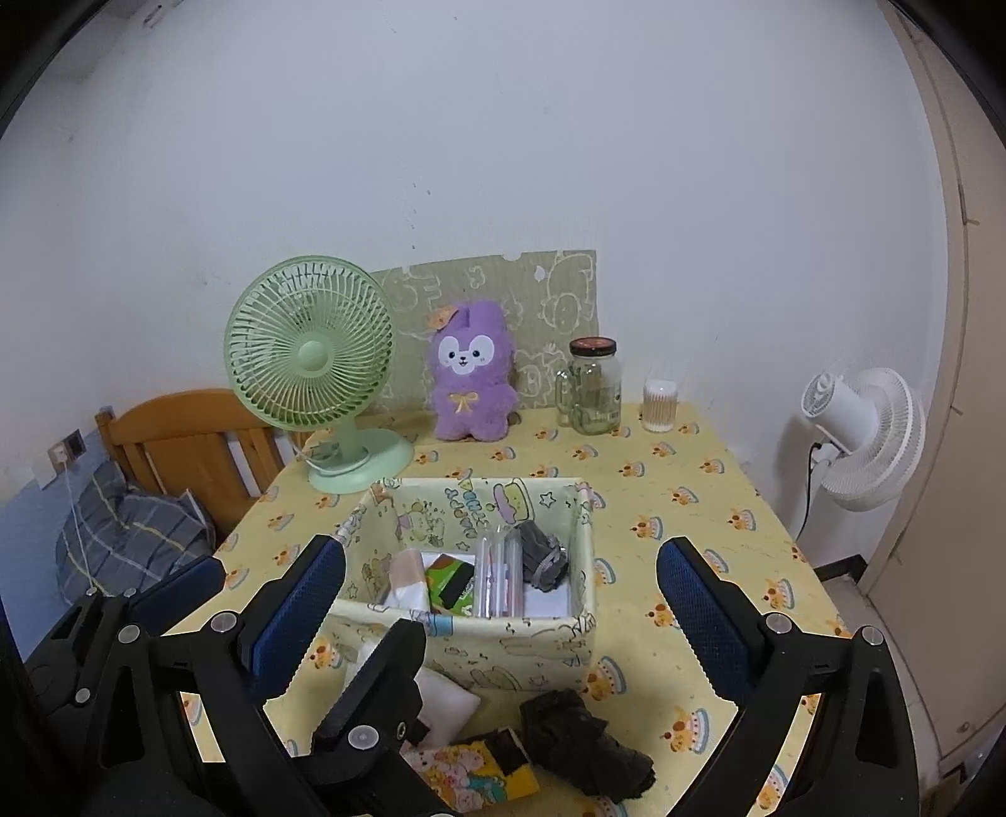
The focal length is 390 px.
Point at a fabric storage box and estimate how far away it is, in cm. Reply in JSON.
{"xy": [427, 515], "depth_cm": 35.4}
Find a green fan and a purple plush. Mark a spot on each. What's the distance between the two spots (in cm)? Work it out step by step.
Green fan: at (309, 344), depth ≈ 37.8 cm
Purple plush: at (473, 350), depth ≈ 58.5 cm
Offset in the image plane ≈ 16.9 cm
Depth offset = 58.5 - 37.8 = 20.7 cm
Straight-line distance = sqrt(offset in the image plane^2 + depth offset^2) = sqrt(16.9^2 + 20.7^2) = 26.7 cm
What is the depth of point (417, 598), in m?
0.28
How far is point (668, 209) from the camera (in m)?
0.53
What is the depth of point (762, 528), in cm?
35.2
